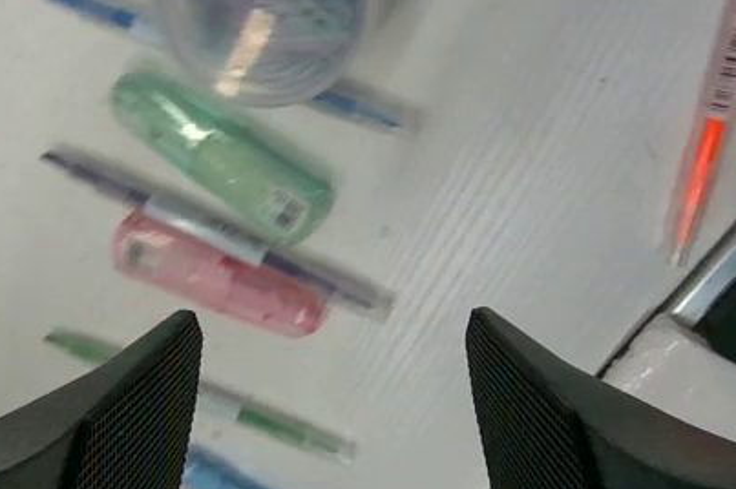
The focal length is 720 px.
If the frame were rotated by two half-turns, where would the grey pen near (101, 174) sit relative to the green pen near (220, 402), right or left? Left
On a centred gripper, which side is a bumper pad against the grey pen near (101, 174) least needed, right or left? Right
Suppose you stand behind the camera facing the same way. Which shoulder, right or left, is the green pen near (220, 402) farther from? Right
